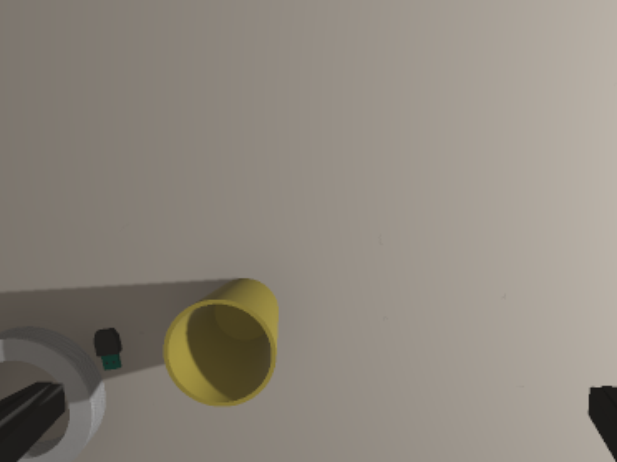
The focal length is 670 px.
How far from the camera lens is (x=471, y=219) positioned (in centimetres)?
47.1

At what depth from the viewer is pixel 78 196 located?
0.498 meters

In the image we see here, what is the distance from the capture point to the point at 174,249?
49.9 centimetres

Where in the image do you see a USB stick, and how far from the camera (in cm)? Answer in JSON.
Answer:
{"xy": [108, 348], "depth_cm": 51.2}

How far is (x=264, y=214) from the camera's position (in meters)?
0.486

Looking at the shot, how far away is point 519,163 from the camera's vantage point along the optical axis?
0.458m

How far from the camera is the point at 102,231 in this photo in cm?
50.2

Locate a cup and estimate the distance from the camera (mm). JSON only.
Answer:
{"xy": [224, 343], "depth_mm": 495}

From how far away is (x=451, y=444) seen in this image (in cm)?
51.1
